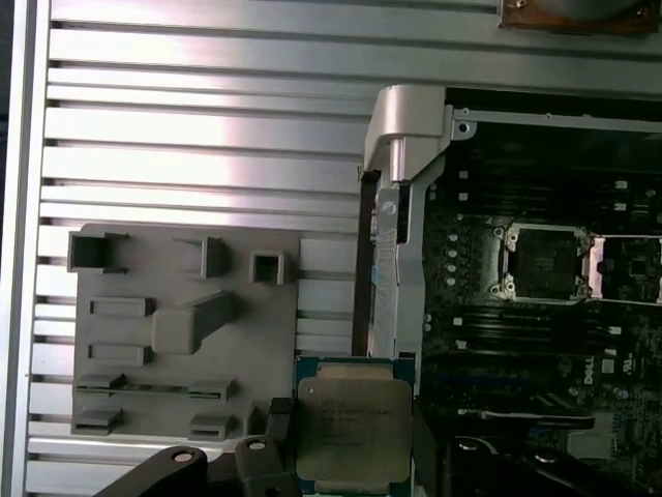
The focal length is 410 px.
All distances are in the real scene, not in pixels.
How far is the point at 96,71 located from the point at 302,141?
222mm

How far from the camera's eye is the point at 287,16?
1.362ft

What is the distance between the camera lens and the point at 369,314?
1.292 feet

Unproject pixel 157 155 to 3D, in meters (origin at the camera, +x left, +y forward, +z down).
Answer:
(0.173, 0.413, -0.098)

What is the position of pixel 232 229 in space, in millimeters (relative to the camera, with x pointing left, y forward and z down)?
(96, 410, -23)

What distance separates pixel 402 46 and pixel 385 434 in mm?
387

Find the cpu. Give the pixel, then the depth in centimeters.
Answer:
(355, 426), 15.1 centimeters

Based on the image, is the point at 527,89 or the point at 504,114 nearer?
the point at 504,114

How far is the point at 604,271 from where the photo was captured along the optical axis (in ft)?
1.275

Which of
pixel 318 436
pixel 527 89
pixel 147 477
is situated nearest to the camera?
pixel 147 477

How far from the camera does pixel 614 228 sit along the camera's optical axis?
39.0 centimetres

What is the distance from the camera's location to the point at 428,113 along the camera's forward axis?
241 mm

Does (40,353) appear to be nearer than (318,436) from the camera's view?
No

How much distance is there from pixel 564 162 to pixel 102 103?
1.469 feet

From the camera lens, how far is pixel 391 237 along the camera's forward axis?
27.9cm

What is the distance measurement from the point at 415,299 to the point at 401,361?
0.267 feet

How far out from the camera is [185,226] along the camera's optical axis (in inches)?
16.25

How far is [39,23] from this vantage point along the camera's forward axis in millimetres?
414
